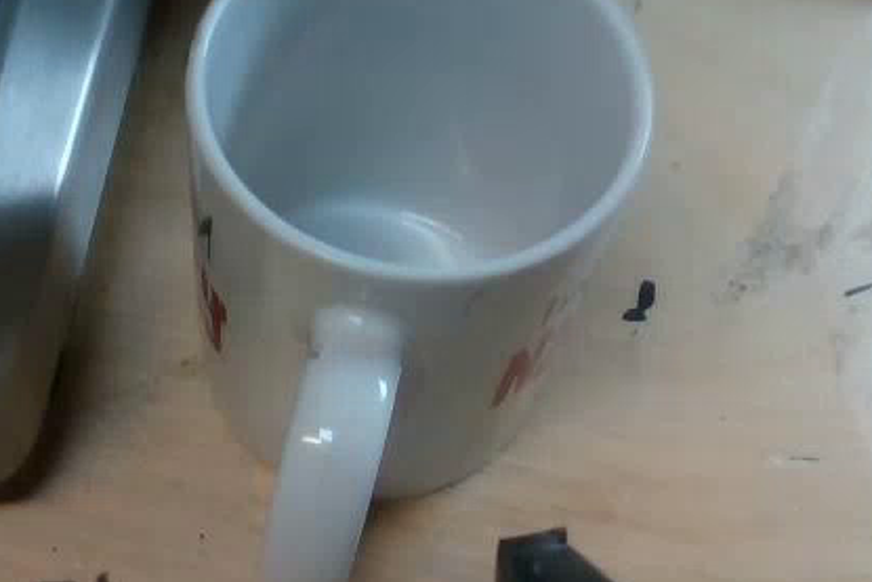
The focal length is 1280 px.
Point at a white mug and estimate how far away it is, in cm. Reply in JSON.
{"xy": [417, 175], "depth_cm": 30.4}
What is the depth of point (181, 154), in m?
0.334
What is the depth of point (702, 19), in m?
0.361
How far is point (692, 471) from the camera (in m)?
0.297
